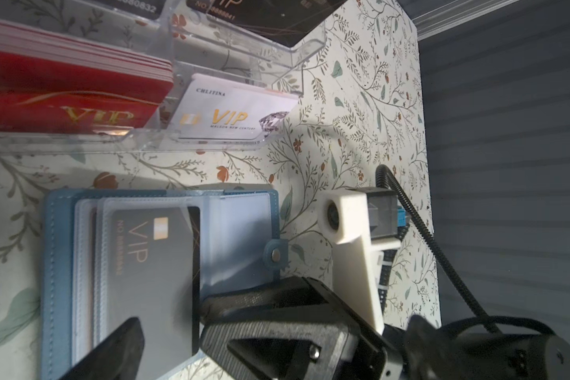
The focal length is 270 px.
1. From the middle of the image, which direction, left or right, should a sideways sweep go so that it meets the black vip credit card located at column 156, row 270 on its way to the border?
left
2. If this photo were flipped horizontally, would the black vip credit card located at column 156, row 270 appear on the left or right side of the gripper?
right
